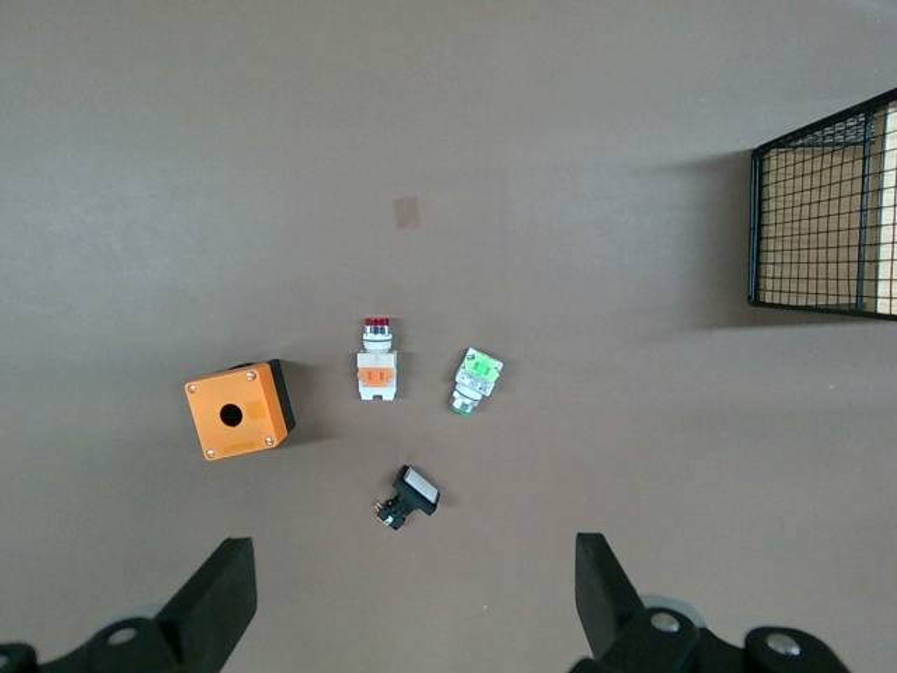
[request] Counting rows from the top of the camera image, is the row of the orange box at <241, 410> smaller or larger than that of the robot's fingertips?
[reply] smaller
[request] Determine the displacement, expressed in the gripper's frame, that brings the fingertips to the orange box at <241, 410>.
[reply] left: 18.8 centimeters / down: 3.1 centimeters / forward: 34.0 centimeters
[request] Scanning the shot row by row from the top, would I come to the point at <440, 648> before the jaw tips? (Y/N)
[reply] N
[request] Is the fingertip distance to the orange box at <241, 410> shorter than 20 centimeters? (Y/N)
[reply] N
